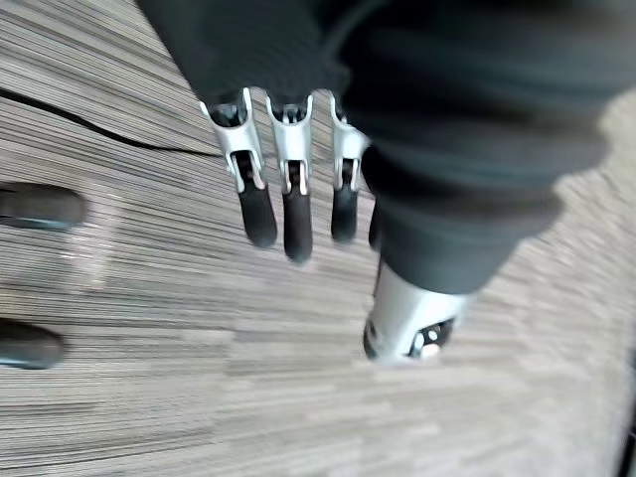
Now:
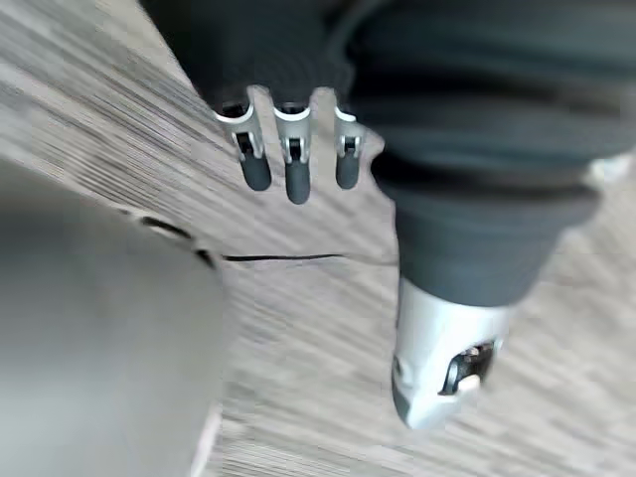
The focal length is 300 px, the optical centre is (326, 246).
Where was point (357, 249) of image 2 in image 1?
hidden
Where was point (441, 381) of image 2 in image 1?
on the gripper
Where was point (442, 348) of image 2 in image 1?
on the gripper
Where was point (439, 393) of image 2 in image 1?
on the gripper
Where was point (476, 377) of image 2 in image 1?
on the gripper
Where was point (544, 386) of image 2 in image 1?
hidden
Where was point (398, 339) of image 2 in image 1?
on the gripper
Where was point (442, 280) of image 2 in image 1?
on the gripper
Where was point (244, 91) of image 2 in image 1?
on the gripper
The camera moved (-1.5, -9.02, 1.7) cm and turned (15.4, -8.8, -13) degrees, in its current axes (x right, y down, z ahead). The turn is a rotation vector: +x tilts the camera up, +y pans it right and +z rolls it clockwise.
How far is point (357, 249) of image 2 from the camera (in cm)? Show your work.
In image 1: hidden, so can't triangulate
Depth ≈ 67.1 cm
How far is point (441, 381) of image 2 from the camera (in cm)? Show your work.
In image 1: it moves with the camera, so can't triangulate
Depth ≈ 9.4 cm
